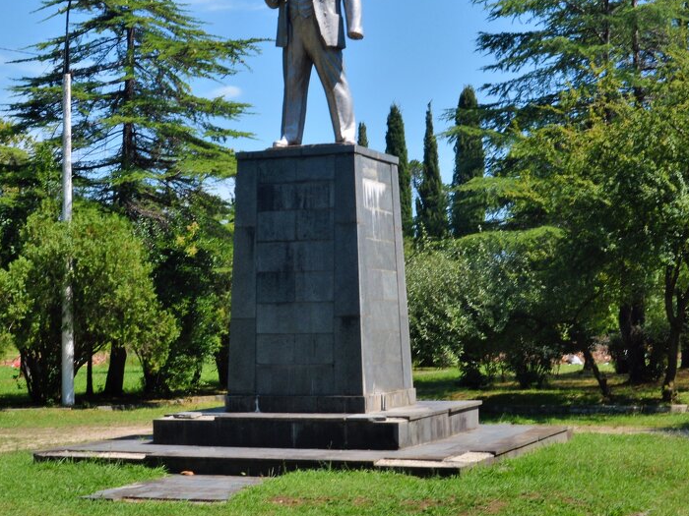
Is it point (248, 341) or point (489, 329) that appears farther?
point (489, 329)

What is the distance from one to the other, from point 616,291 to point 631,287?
0.51m

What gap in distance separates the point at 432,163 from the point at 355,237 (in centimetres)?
3809

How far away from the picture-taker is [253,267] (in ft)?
43.5

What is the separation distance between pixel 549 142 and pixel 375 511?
1467 cm

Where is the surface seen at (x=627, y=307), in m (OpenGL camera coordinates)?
(6.68, -1.16, -27.52)

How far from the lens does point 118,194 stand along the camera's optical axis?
2788 centimetres

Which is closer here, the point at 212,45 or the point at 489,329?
the point at 489,329

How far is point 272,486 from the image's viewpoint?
10475mm

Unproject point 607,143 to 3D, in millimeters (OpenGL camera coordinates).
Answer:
(4718, 2066, -20827)

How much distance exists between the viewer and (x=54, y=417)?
22327 mm

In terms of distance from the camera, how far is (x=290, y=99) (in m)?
13.9

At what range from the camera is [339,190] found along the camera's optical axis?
1309cm

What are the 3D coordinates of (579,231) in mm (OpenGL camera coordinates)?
(4203, 478, -20824)

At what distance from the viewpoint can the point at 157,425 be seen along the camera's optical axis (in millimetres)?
13242

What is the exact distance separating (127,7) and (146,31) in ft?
2.42

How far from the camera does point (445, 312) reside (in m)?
23.1

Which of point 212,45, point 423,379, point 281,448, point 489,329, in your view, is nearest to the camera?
point 281,448

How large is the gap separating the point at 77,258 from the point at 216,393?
23.2 feet

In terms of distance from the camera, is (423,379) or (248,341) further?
(423,379)

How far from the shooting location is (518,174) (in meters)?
28.3

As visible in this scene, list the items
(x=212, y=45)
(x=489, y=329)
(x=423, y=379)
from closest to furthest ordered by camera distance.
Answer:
(x=489, y=329) < (x=212, y=45) < (x=423, y=379)

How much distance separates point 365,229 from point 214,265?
590 inches
